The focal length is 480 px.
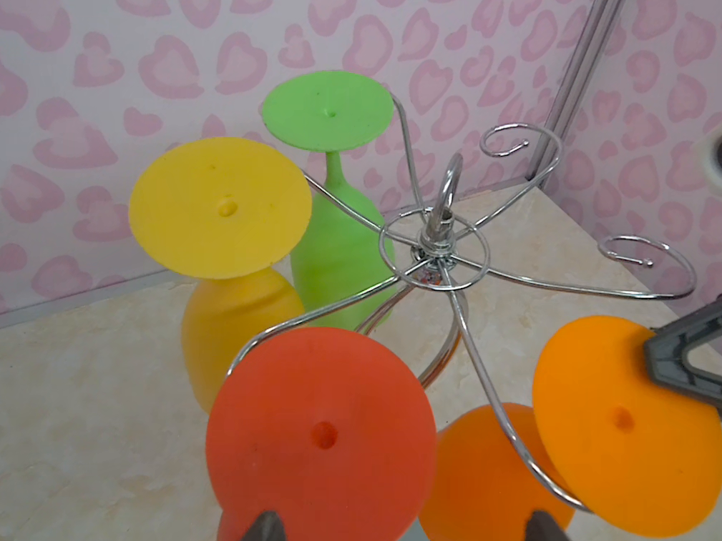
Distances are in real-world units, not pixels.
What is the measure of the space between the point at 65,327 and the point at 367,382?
51.5 centimetres

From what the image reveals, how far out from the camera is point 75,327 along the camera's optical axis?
0.570 meters

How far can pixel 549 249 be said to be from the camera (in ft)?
2.480

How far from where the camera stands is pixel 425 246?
0.774 ft

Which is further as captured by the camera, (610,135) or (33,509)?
(610,135)

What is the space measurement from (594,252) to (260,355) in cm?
73.1

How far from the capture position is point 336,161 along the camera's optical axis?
0.998ft

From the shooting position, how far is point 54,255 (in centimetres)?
57.9

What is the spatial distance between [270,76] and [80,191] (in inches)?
9.36

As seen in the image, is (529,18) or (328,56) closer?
(328,56)

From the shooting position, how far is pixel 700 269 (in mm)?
710

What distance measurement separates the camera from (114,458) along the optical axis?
47.8 cm

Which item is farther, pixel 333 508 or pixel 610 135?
pixel 610 135

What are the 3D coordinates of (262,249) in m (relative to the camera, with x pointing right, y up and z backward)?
(-0.041, 0.009, -0.208)

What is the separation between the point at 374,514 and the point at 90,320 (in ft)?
1.739

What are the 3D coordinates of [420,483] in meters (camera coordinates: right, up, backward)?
(0.020, -0.065, -0.155)

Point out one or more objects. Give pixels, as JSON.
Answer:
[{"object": "red glass", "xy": [323, 437]}, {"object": "chrome wine glass rack", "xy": [433, 241]}]

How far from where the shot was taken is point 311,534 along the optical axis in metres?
0.143
